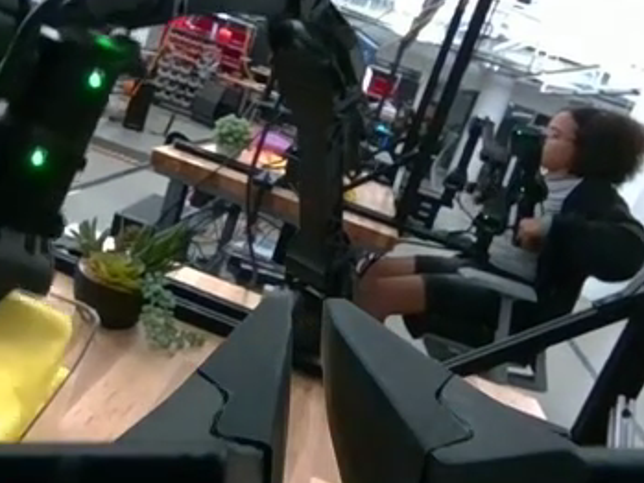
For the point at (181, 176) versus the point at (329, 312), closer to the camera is the point at (329, 312).
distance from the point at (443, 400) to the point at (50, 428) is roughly 490 mm
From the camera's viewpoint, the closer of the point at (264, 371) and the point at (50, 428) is the point at (264, 371).
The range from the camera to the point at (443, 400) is 70 mm.
